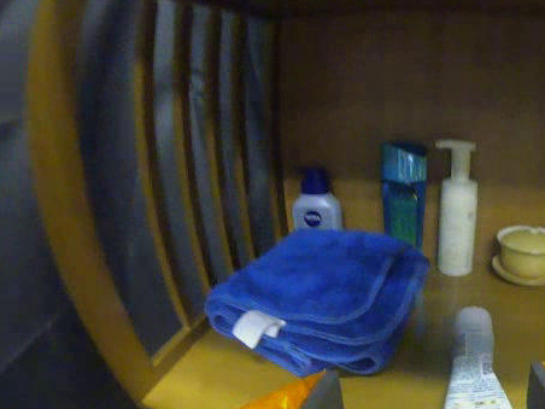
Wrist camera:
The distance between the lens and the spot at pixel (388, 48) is 0.46 meters.
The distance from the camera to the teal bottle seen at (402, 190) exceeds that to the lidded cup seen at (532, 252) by 0.09 meters.
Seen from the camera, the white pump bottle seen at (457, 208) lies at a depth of 0.43 meters.
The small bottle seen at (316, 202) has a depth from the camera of 0.52 meters.
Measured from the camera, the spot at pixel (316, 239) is 0.44 meters away.
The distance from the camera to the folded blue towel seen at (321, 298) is 0.33 meters.
